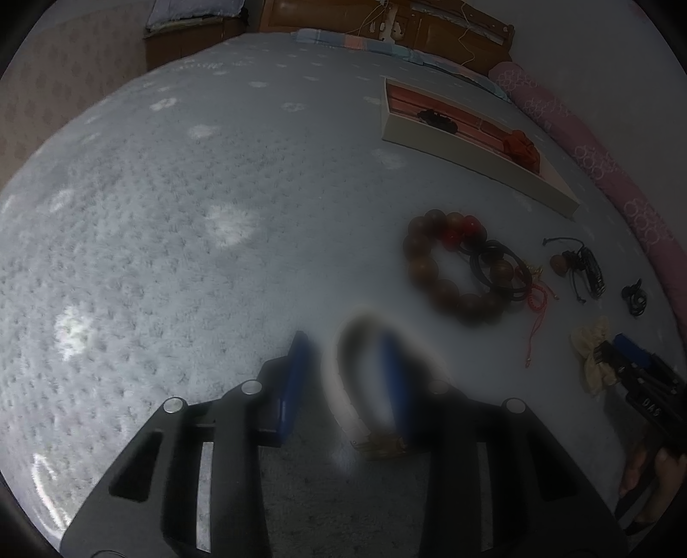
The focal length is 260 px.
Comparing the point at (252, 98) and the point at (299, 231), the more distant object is the point at (252, 98).
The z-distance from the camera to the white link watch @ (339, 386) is 9 cm.
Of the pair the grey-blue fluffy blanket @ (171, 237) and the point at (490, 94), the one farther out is the point at (490, 94).
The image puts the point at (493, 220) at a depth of 23 cm.
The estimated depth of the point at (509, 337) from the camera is 15 cm.
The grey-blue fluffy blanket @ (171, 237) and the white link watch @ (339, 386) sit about 13 cm from each other.
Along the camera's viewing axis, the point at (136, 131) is 21 cm out.
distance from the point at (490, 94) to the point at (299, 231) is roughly 160 cm
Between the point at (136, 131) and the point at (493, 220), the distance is 42 cm.
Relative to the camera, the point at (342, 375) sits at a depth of 12 cm.
